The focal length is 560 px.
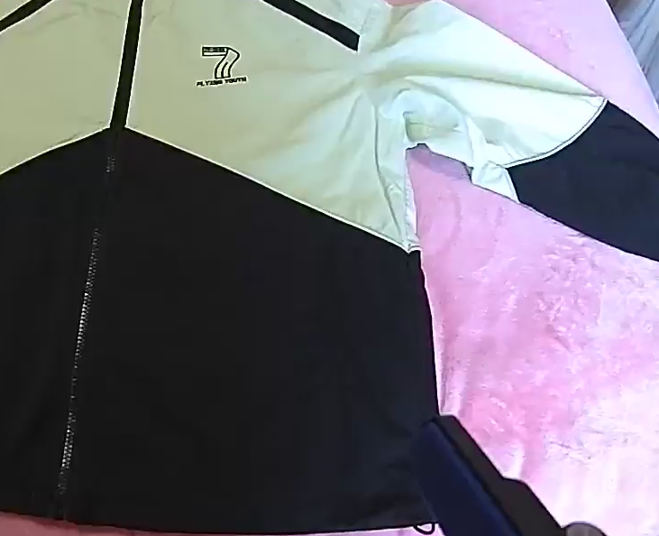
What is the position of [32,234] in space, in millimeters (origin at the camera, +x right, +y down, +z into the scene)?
(-260, -30, 438)

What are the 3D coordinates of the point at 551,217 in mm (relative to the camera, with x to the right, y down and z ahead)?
(221, -48, 513)

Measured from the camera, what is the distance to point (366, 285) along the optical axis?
18.09 inches

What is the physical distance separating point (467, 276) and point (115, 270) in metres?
0.303

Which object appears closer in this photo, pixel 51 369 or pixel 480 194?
pixel 51 369

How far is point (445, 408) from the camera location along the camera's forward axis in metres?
0.433

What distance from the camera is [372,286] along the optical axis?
460mm

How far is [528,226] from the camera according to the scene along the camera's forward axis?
507 mm

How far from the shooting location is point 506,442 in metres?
0.425

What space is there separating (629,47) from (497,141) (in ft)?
1.169

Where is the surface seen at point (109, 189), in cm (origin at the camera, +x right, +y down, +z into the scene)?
(-19.7, -7.2, 46.7)

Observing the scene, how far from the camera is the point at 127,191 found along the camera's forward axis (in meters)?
0.469

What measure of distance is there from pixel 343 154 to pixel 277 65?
0.129 m

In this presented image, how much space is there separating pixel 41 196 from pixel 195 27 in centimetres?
26.1

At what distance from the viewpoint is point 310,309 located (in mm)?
443

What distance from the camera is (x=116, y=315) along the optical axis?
1.372 ft

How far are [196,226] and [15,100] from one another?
26.2 cm

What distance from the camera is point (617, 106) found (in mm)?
584

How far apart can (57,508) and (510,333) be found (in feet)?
1.294

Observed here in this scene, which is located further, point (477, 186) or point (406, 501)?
point (477, 186)
